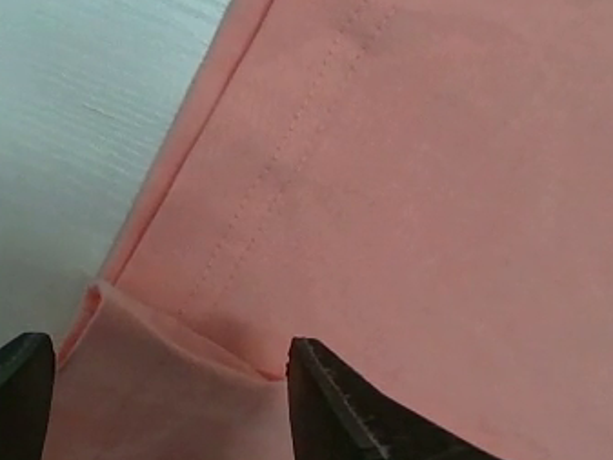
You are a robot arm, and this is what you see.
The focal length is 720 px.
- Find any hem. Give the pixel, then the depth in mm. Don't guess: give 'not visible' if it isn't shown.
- (171,364), 170 millimeters
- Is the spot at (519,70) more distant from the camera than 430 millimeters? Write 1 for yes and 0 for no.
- 0
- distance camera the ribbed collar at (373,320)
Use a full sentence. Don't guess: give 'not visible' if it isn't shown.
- not visible
